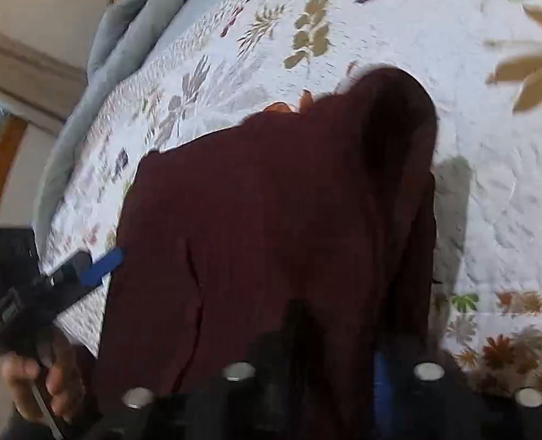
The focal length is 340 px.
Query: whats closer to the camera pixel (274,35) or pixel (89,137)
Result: pixel (274,35)
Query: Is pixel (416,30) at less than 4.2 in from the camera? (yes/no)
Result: no
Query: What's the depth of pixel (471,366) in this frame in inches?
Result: 4.1
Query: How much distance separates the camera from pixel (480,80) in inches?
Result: 5.3
